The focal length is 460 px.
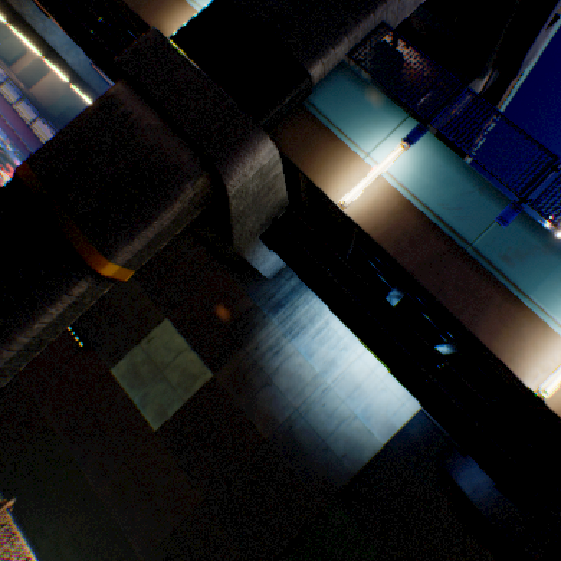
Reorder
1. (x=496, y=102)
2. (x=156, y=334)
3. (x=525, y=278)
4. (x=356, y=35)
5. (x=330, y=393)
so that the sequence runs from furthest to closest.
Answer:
(x=496, y=102), (x=156, y=334), (x=330, y=393), (x=356, y=35), (x=525, y=278)

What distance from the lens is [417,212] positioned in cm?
935

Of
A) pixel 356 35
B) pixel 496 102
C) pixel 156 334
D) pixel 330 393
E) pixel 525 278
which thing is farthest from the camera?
pixel 496 102

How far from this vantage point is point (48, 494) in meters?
18.7

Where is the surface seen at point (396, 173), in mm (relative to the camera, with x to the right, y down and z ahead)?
(2458, -2284, 9482)

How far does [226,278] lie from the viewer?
1889cm

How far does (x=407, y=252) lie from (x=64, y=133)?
7.91 meters

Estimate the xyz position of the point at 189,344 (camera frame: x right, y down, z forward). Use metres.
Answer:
(-3.58, 2.43, 18.73)

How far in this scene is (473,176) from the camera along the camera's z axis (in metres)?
9.24

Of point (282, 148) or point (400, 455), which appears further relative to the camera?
point (400, 455)

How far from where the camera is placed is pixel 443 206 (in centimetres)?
925

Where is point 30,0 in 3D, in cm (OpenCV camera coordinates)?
(-988, -1107, 1707)

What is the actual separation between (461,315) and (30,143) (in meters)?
36.5

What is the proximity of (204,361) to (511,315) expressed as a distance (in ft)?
40.7

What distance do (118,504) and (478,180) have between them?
1691 centimetres

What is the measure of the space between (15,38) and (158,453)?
68962 millimetres

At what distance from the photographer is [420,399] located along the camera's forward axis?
1216cm

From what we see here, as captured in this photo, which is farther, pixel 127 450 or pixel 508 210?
pixel 127 450

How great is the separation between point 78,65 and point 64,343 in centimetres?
1282

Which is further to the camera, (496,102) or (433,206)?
(496,102)

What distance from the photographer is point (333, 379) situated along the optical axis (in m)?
17.8

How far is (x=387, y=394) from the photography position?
57.2 ft

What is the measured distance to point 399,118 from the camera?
31.6 ft
